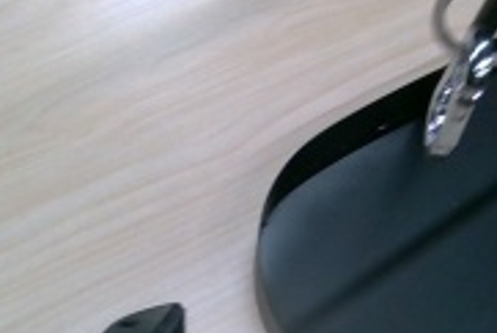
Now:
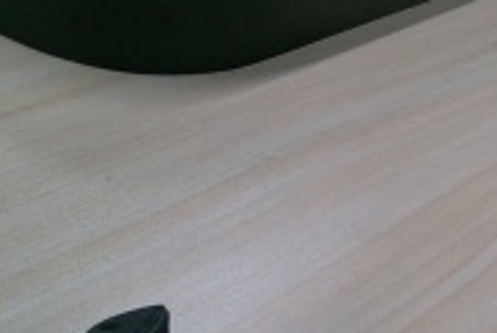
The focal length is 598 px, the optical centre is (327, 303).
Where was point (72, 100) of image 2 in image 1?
out of view
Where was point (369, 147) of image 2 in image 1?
out of view
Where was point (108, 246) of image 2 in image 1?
out of view
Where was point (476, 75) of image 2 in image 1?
out of view
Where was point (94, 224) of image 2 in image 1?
out of view
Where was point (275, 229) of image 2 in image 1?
out of view
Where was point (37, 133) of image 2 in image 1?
out of view
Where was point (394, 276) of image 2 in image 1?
out of view
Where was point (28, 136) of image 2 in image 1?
out of view
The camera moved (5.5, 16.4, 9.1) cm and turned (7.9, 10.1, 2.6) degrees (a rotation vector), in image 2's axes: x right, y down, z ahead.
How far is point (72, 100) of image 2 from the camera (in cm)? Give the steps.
In image 1: out of view, so can't triangulate
Depth by eye ~ 16.9 cm
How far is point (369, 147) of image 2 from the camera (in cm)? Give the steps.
In image 1: out of view, so can't triangulate
Depth by eye ~ 19.6 cm
